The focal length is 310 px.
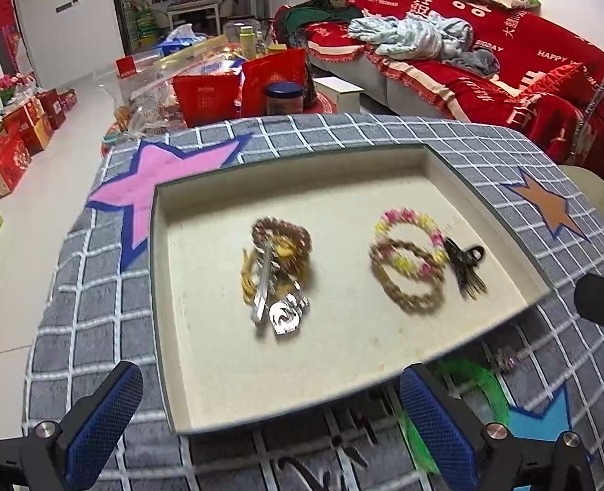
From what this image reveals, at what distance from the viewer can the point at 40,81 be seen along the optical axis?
263.5cm

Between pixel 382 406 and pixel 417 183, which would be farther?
pixel 417 183

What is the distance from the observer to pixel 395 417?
0.518 ft

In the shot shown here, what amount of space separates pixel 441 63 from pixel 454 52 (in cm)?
15.4

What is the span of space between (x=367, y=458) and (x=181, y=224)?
234 mm

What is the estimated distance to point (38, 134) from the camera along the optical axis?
5.080 feet

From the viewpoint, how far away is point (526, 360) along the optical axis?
18.2 cm

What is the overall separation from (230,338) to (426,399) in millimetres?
136

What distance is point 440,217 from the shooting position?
281 millimetres

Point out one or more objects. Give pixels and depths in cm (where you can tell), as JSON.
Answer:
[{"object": "braided brown ring", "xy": [409, 292]}, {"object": "pastel bead bracelet", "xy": [409, 229]}, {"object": "heart pendant", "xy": [287, 317], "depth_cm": 19.7}, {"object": "shallow cream tray", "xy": [491, 214], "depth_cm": 25.1}, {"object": "brown coil band", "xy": [282, 229]}]

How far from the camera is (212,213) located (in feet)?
0.880

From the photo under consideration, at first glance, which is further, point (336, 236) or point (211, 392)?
point (336, 236)

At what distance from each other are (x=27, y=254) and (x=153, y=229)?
1.299 meters

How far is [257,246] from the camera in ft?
0.728

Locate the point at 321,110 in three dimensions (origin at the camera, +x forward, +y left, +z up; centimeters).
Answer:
(91.5, -7.1, 43.0)

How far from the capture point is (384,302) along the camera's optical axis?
0.210 meters

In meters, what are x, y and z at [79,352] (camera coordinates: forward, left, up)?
(0.171, 0.161, -0.075)

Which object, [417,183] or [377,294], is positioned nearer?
[377,294]
